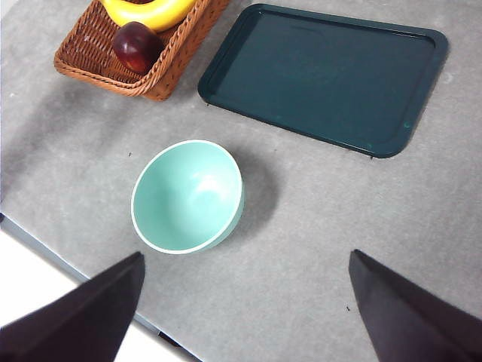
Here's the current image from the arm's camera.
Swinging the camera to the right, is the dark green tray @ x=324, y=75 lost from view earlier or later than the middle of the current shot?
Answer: Later
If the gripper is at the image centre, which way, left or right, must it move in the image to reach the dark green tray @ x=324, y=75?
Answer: Right
